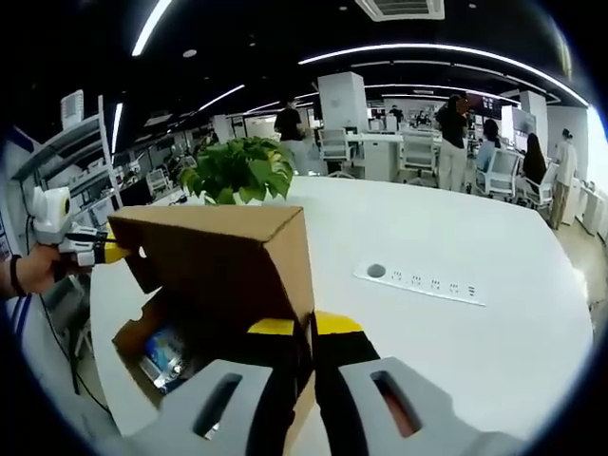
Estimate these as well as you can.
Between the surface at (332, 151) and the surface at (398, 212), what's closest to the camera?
The surface at (398, 212)
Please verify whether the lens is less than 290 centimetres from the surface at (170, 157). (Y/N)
N
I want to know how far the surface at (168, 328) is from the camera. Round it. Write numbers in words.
Twenty-five centimetres
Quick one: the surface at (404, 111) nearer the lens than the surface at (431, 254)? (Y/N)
N
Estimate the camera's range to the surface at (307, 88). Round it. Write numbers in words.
Four hundred eighty-nine centimetres
